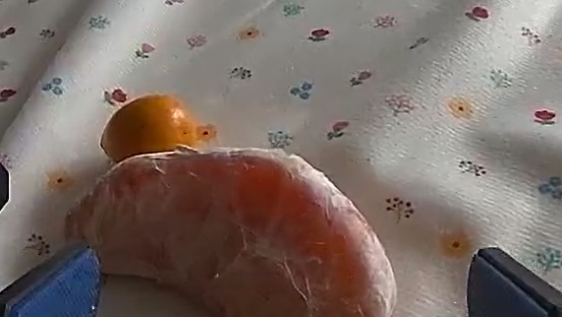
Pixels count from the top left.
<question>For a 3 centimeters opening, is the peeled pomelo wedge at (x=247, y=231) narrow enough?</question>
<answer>No</answer>
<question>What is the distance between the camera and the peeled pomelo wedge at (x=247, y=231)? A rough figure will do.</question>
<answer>17 centimeters</answer>
